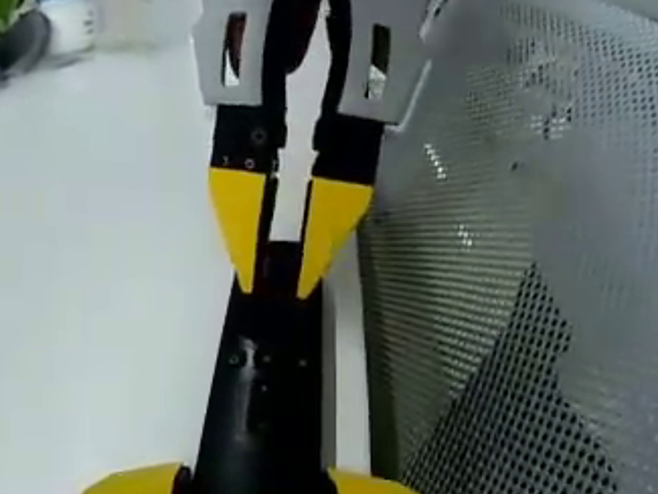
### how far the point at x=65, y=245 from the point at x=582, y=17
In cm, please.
29.2 centimetres.

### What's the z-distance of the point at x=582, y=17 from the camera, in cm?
16.0 centimetres.

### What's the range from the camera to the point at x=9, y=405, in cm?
12.3 centimetres.

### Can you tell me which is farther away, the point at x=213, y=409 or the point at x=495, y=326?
The point at x=495, y=326.

